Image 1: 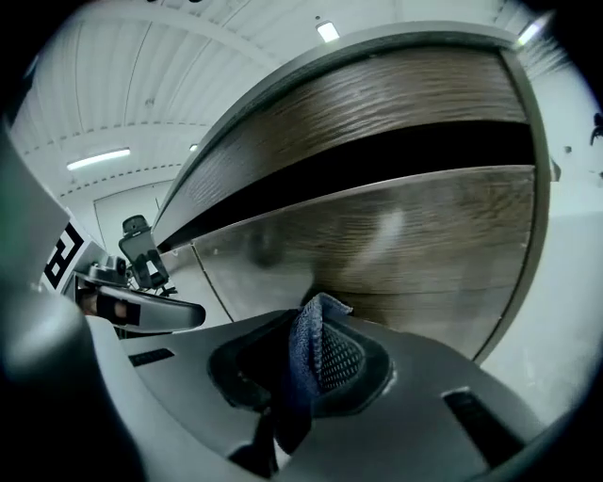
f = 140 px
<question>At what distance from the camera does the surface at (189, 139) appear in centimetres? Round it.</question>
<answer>Approximately 237 cm.</answer>
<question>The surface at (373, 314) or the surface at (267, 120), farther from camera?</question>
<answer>The surface at (373, 314) is more distant.</answer>
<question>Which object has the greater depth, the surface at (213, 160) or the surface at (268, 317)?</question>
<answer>The surface at (213, 160) is the more distant one.</answer>
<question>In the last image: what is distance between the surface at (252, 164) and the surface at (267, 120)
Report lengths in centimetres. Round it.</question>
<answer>3 cm or so.</answer>
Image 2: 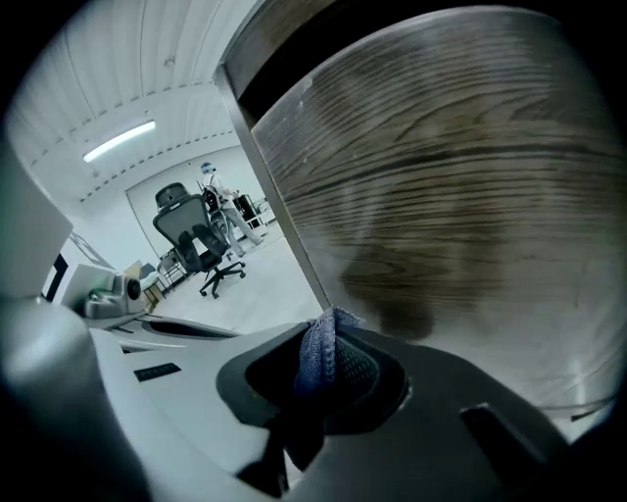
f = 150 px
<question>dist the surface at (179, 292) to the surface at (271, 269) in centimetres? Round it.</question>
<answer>217 cm or so.</answer>
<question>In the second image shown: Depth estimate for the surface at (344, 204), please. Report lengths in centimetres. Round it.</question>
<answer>8 cm from the camera.</answer>
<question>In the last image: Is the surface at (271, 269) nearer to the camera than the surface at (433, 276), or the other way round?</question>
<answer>The nearer one is the surface at (433, 276).</answer>
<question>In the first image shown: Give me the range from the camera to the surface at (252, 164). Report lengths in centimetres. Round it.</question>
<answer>9 cm or so.</answer>
